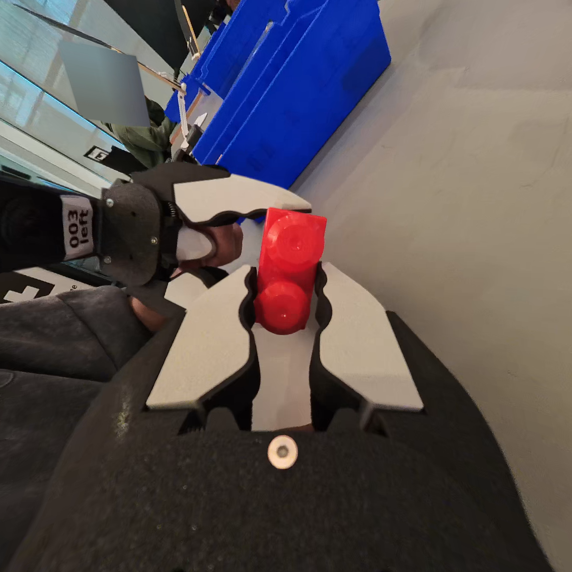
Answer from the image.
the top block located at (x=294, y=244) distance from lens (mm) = 107
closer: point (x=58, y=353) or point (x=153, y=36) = point (x=58, y=353)
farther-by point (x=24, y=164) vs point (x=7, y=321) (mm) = 3201
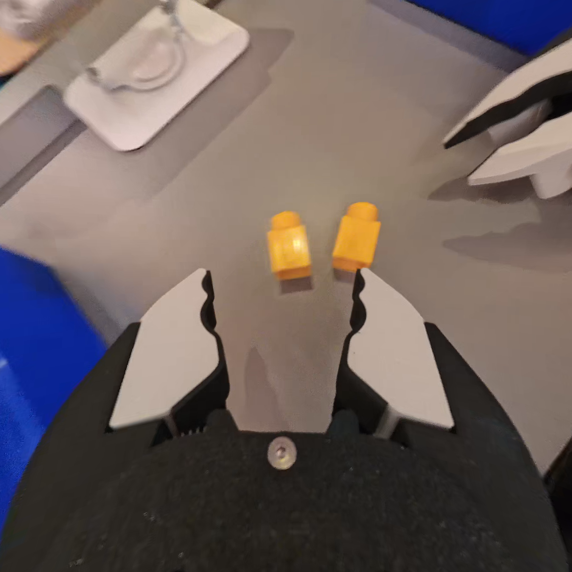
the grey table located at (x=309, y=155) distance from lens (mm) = 259
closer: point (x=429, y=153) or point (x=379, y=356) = point (x=379, y=356)
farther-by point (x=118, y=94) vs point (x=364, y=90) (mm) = 45
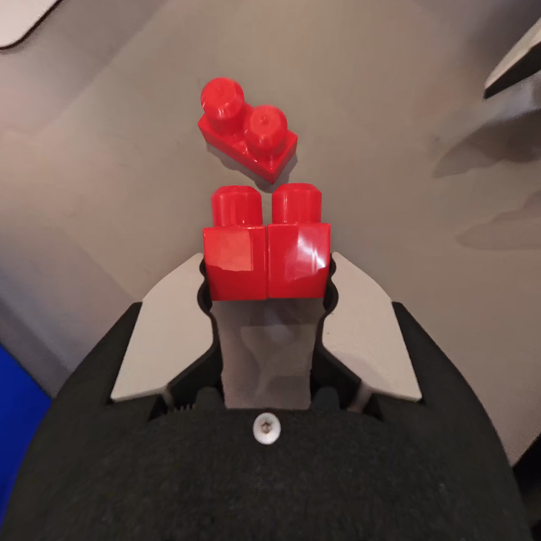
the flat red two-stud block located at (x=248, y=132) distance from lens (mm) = 135
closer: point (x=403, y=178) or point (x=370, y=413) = point (x=370, y=413)
